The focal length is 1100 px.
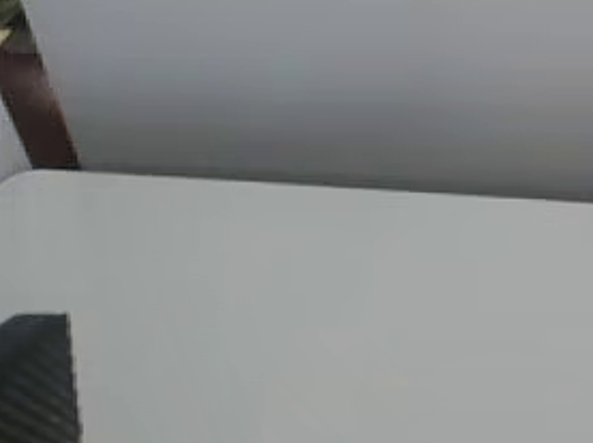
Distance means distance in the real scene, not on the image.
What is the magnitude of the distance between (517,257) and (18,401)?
1.760ft

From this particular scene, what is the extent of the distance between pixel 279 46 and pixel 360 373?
20.7 cm

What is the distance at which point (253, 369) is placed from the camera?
0.60m

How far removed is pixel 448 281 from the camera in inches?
24.53

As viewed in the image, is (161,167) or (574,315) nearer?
(574,315)

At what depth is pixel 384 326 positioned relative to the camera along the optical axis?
609 mm

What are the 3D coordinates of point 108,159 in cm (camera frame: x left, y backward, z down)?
(13.1, -79.1, -4.4)

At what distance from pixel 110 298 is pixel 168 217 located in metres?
0.07

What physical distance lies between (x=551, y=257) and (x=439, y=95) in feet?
0.42

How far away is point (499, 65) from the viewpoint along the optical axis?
2.123 ft

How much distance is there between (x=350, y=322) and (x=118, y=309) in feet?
0.43

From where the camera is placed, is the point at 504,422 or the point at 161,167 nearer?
the point at 504,422

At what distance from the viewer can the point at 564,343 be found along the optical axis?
23.06 inches

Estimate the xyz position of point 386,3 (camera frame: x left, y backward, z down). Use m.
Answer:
(-0.051, -0.625, -0.126)

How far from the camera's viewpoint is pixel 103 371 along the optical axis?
0.61 meters

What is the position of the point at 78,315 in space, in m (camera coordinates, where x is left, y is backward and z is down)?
(0.120, -0.639, 0.051)

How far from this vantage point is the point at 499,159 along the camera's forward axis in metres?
0.72

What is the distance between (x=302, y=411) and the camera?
58.2 centimetres

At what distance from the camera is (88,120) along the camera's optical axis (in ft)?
2.49

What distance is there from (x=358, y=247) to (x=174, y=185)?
0.13 m
